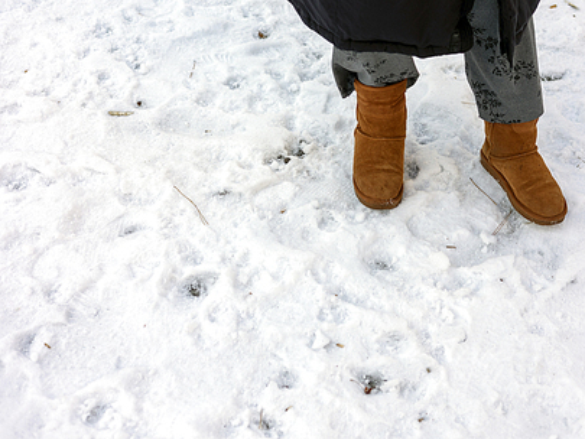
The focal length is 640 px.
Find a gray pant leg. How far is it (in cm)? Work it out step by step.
Location: (371, 70)
Endpoints: (332, 70), (416, 70)
Apparent size = 416 - 332 = 84 px
Real size ≈ 17.1 cm
Distance from the camera = focal length × real size / apparent size = 640 × 17.1 / 84 = 130.3 cm
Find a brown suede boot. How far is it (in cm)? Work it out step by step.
Location: (380, 145)
Endpoints: (377, 208), (382, 87)
Apparent size = √((382 - 377)² + (208 - 87)²) = 121 px
Real size ≈ 26.9 cm
Distance from the camera = focal length × real size / apparent size = 640 × 26.9 / 121 = 142.3 cm
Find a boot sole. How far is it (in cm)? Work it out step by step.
Location: (517, 202)
Endpoints: (480, 161), (555, 224)
Apparent size = √((555 - 480)² + (224 - 161)²) = 98 px
Real size ≈ 21.4 cm
Distance from the camera = focal length × real size / apparent size = 640 × 21.4 / 98 = 139.8 cm
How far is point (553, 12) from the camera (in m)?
1.898
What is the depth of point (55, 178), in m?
1.446
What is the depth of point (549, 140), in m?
1.560
